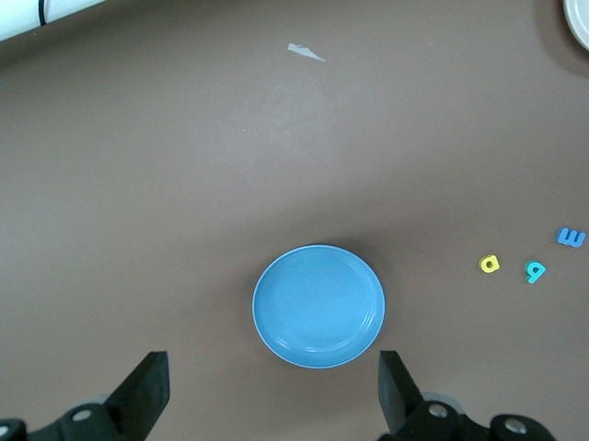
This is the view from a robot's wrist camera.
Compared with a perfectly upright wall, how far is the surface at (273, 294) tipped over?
Approximately 79°.
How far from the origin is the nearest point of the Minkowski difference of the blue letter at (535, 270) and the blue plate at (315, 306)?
Approximately 0.22 metres.
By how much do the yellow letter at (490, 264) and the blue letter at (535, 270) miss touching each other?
Approximately 0.04 metres.
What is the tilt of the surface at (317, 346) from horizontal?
Approximately 16°.
